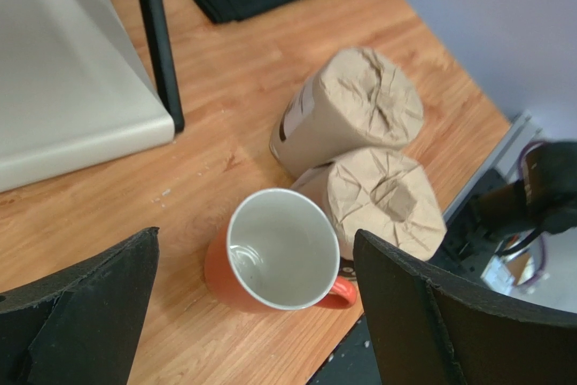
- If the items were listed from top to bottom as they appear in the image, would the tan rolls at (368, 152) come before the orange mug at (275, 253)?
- yes
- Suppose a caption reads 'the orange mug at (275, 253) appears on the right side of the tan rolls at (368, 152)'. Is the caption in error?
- yes
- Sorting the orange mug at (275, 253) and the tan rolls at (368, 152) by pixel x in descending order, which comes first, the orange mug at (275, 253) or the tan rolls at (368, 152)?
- the tan rolls
